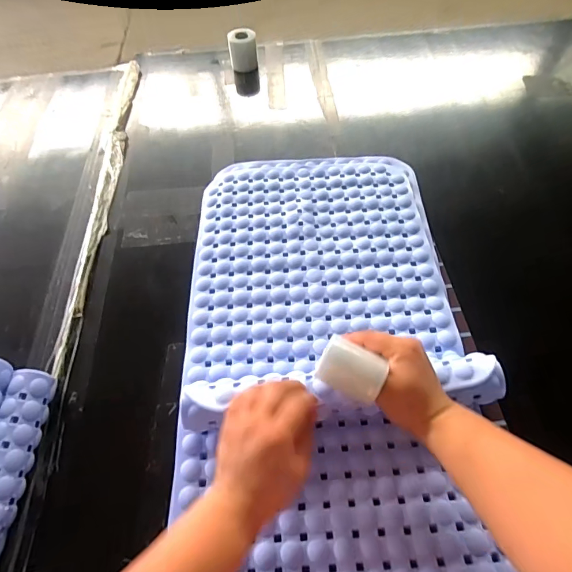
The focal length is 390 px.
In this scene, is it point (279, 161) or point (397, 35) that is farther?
point (397, 35)

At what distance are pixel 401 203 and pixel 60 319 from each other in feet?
1.884

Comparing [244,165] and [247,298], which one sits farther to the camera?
[244,165]

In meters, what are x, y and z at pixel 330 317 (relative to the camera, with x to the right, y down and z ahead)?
(0.062, 0.044, 0.551)

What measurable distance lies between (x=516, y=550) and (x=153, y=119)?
914 millimetres

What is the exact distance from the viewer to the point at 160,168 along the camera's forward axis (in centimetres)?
75.4

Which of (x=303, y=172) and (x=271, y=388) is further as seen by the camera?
(x=303, y=172)

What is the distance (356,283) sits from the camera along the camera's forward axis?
1.896 ft

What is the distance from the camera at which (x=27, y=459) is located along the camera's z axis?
466 millimetres

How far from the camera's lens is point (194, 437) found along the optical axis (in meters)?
0.469

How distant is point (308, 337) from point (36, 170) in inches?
25.75

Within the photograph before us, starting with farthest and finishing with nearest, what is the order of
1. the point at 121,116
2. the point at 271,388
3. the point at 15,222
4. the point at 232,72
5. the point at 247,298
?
the point at 232,72 → the point at 121,116 → the point at 15,222 → the point at 247,298 → the point at 271,388

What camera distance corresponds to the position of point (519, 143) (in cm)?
76.8

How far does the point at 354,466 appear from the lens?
0.447 m

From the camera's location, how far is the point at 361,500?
1.407ft

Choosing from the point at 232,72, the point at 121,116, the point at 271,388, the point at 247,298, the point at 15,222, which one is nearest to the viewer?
the point at 271,388

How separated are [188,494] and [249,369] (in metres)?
0.156

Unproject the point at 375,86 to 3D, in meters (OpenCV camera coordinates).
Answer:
(0.202, -0.454, 0.895)

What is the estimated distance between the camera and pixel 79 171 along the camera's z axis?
772 mm

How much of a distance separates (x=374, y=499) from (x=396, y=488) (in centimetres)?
2.8

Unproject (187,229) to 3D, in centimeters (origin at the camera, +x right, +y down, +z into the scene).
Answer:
(-17.1, -9.7, 68.0)

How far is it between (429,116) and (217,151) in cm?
44.0

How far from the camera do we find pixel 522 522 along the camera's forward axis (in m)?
0.297
